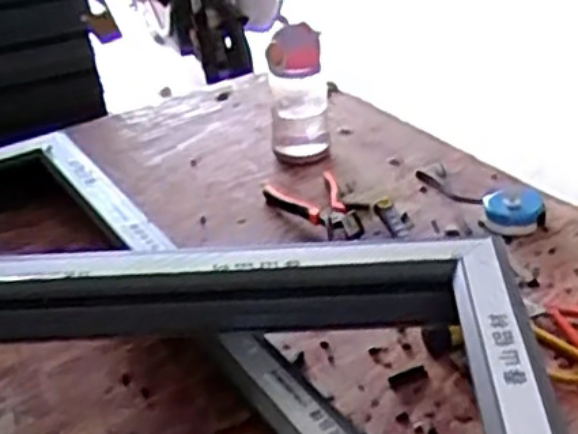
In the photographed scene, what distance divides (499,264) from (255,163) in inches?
22.80

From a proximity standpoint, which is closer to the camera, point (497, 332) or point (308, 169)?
point (497, 332)

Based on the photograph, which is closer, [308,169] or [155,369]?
[155,369]

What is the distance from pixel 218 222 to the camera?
102.2cm

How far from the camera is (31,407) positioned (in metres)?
0.747

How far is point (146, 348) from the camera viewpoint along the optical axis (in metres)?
0.794

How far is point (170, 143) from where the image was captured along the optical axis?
121.5cm

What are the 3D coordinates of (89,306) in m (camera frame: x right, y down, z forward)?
(-0.161, 0.072, 0.666)

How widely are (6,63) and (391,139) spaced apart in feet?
2.806

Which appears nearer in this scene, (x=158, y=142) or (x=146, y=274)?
(x=146, y=274)

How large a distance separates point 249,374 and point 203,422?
104mm

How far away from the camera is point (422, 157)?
113.3 centimetres

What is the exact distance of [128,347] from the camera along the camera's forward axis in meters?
0.793

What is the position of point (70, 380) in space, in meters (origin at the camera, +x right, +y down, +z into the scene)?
(-0.207, 0.155, 0.784)

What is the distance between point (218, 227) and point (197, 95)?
40.7 centimetres

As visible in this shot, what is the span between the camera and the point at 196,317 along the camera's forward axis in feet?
2.253

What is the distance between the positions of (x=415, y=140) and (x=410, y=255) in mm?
580

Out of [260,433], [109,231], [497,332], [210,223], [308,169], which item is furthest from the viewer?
[308,169]

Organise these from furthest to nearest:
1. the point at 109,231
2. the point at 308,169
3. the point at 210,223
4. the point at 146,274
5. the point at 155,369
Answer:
the point at 308,169 → the point at 210,223 → the point at 109,231 → the point at 155,369 → the point at 146,274

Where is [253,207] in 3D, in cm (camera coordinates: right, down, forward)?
(-4.6, -1.2, 106.5)

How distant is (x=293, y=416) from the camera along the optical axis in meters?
0.608

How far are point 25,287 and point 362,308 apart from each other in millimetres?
269

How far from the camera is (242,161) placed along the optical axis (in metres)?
1.149
